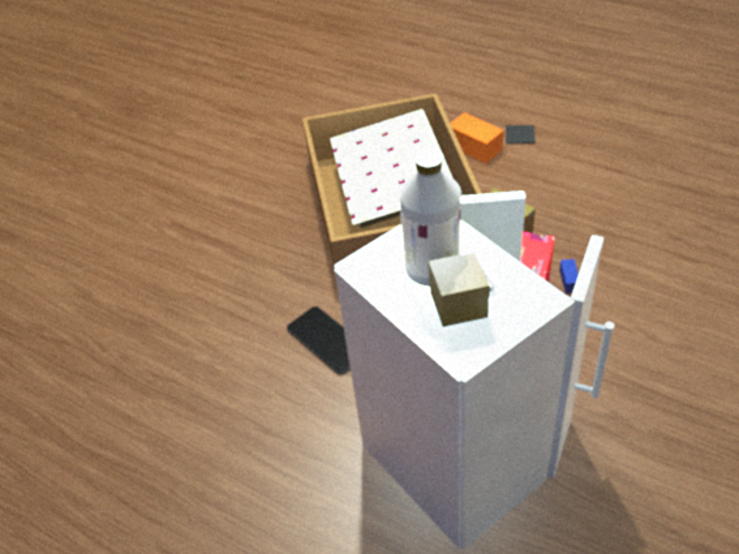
So how far is the bottle seen at (429,217) from point (532,520)? No need to be exact. -> 0.56m
Distance from point (486,519) to the tile seen at (520,134)? No need to be exact. -> 0.96m
Find the depth of the tile seen at (520,134). No need to be exact. -> 1.84m
Range to the block seen at (459,290)? No need to be exact. -> 0.90m
Checking: how far is the block seen at (459,290) from point (520,283)? No need to be exact. -> 0.11m
